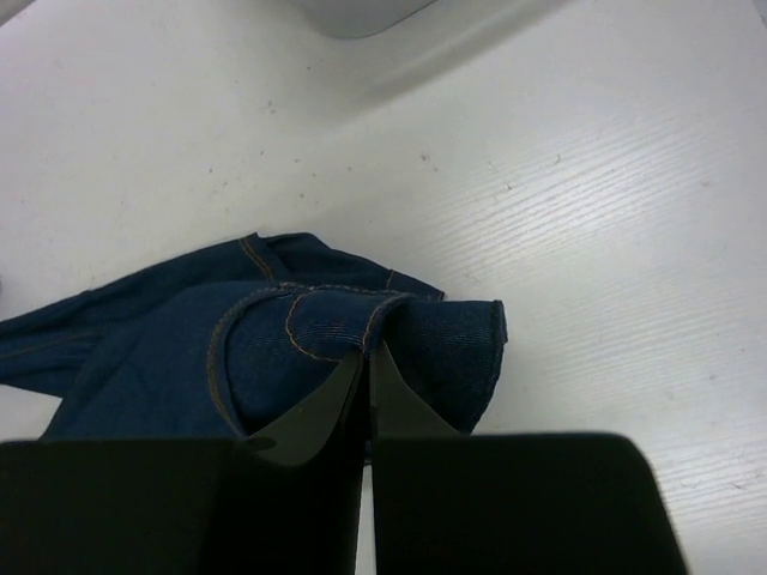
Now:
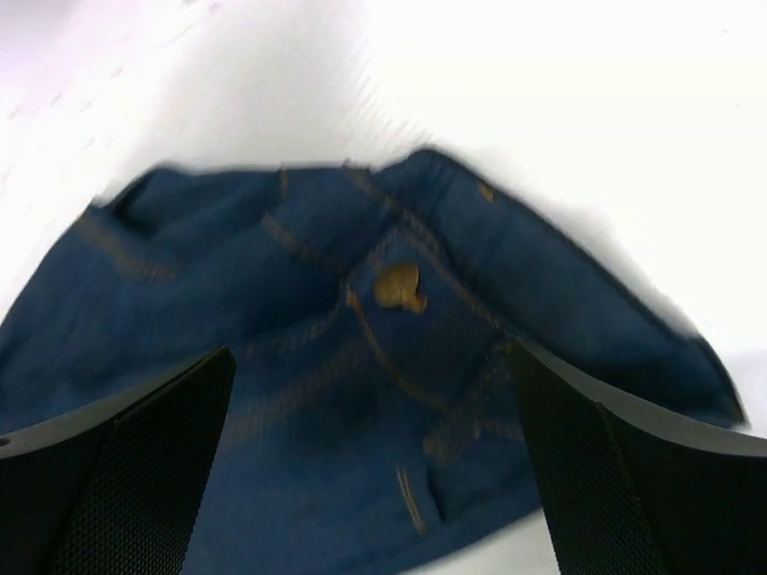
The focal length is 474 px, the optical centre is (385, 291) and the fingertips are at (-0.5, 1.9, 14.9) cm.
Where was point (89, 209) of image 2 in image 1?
[255, 235]
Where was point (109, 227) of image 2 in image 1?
[267, 255]
